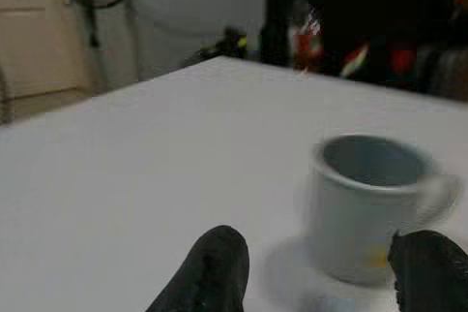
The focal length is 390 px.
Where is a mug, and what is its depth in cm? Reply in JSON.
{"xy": [377, 189], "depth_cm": 22.7}
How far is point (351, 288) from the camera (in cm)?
27.8
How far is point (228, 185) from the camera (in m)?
0.385
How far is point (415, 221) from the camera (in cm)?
25.3
